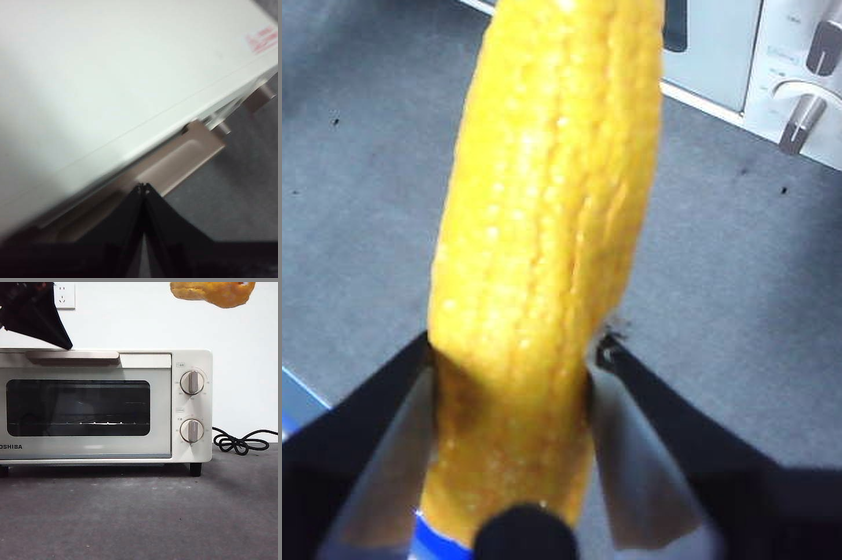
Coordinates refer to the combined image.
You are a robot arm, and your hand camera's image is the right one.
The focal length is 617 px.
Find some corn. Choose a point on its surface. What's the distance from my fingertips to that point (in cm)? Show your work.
Where the fingertips would meet: pixel (515, 347), depth ≈ 13.4 cm
Corn: pixel (551, 216), depth ≈ 10.6 cm
Forward = object depth − fingertip depth = 10.6 − 13.4 = -2.8 cm
Right of the fingertips ≈ 0.6 cm
Down from the fingertips ≈ -2.8 cm
Straight-line distance = √(forward² + right² + down²) = √((-2.8)² + 0.6² + (-2.8)²) = 4.0 cm
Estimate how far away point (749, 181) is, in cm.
36.5
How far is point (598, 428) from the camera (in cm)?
11.6
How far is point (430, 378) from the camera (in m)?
0.112
